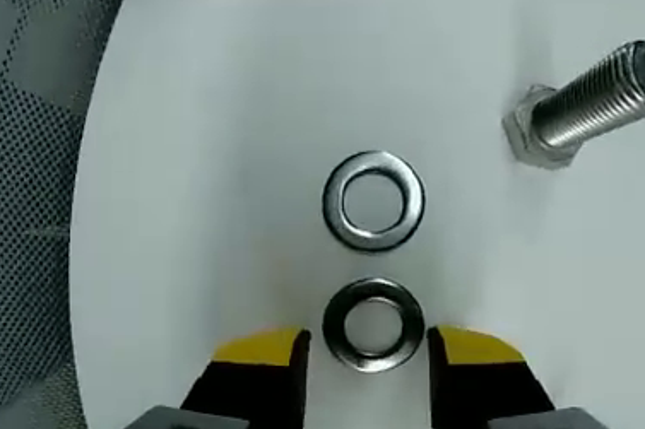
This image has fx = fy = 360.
* **straight-line distance the washer located at (361, 164) to the small metal bolt located at (625, 89):** 90mm
* **the small metal bolt located at (625, 89) depth value:** 68mm
* **width of the washer located at (361, 164):** 35mm
